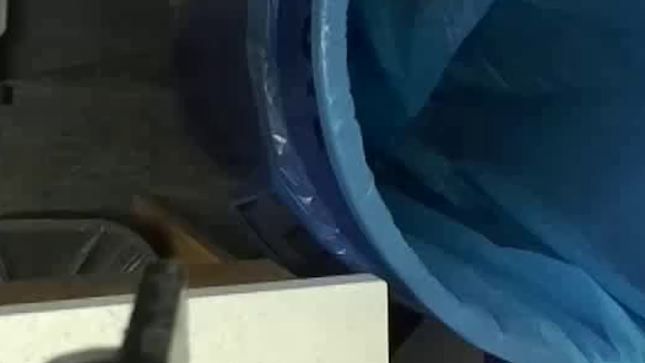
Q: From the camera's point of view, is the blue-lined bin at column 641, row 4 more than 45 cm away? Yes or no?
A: Yes
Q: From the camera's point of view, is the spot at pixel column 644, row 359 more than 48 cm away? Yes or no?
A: Yes
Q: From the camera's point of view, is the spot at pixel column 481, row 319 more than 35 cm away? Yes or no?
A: Yes
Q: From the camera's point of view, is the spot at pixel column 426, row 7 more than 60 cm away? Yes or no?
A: Yes
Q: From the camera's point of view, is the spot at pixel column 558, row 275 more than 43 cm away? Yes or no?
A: Yes
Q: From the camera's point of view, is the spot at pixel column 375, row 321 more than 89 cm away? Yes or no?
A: No
